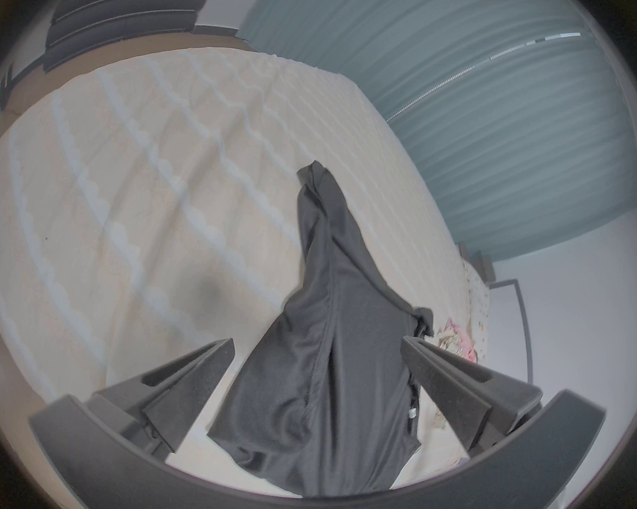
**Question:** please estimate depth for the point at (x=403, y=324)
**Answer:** 34.0 cm.

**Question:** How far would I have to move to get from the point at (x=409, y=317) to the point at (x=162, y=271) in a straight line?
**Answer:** 42.9 cm.

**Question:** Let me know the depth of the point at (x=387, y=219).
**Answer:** 41.7 cm.

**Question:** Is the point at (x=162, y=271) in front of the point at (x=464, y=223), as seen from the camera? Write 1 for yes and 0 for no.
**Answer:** 1

